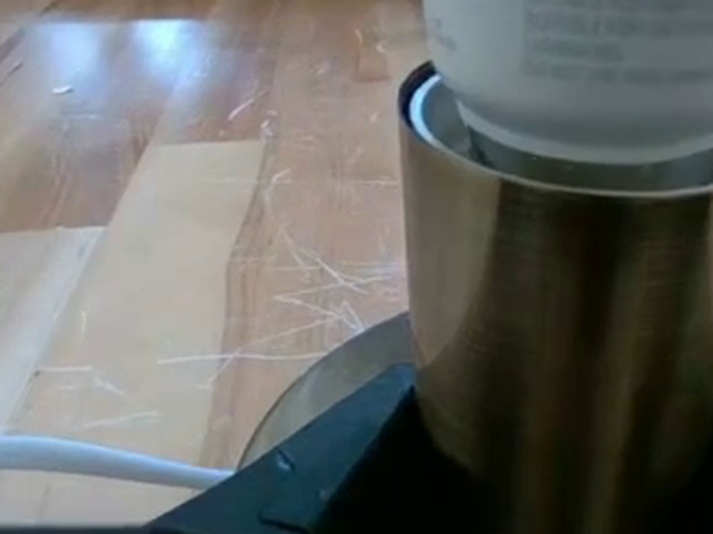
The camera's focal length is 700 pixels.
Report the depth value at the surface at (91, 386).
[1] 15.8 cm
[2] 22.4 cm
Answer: [1] 15.8 cm
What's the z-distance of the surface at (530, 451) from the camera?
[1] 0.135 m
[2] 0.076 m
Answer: [2] 0.076 m
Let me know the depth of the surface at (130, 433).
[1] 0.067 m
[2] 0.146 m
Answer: [2] 0.146 m
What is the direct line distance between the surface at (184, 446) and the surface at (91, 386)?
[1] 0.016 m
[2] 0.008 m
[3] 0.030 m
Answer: [3] 0.030 m
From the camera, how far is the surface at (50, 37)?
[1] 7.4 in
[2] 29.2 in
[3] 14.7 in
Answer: [3] 14.7 in
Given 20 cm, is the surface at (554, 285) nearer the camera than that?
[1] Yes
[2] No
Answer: [1] Yes
